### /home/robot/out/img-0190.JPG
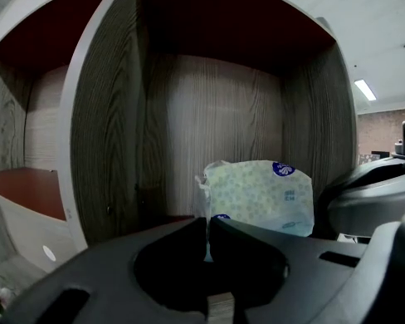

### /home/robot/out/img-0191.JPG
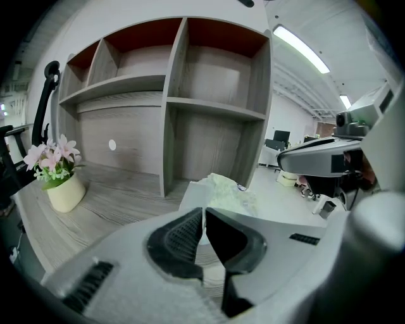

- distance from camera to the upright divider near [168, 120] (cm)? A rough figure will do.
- Around 23 cm.
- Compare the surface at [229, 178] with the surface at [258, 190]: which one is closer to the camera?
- The surface at [229, 178].
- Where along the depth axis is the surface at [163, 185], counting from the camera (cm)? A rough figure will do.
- Around 26 cm.
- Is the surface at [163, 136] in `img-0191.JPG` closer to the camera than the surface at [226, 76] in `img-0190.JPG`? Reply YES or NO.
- NO.
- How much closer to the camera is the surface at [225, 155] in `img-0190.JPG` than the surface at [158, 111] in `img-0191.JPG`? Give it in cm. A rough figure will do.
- 11 cm.
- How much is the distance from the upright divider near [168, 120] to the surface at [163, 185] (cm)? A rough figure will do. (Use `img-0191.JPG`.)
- Around 18 cm.
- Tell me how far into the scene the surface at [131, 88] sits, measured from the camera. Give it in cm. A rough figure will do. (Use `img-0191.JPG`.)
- Around 22 cm.
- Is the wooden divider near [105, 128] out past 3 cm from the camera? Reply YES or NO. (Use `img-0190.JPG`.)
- YES.
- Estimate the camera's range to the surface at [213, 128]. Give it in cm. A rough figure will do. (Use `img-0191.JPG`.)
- Around 34 cm.
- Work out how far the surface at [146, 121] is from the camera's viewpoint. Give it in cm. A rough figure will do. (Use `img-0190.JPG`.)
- Around 17 cm.
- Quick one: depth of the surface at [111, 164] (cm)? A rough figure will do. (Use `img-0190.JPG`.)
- Around 9 cm.
